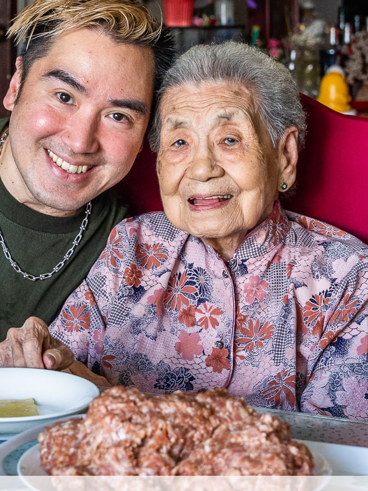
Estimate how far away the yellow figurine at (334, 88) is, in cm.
354.3
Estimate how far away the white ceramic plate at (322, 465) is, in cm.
88.5
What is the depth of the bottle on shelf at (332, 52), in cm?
396.9
